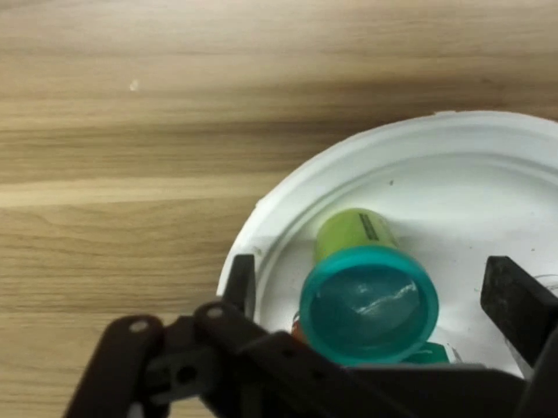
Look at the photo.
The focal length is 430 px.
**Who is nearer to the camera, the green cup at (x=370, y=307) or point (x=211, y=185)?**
green cup at (x=370, y=307)

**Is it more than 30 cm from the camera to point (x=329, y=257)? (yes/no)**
No

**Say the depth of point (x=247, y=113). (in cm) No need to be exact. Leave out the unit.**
18

